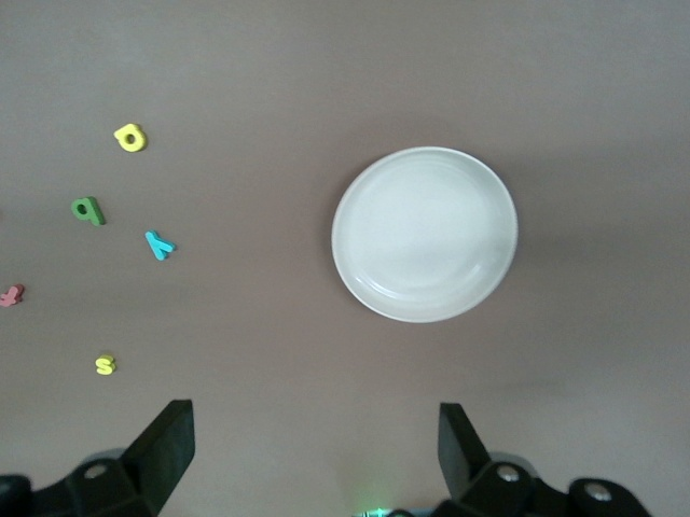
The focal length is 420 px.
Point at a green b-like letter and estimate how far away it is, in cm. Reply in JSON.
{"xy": [84, 207], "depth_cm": 46.3}
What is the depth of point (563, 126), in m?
0.430
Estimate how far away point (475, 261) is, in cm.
47.5
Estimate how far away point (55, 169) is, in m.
0.446
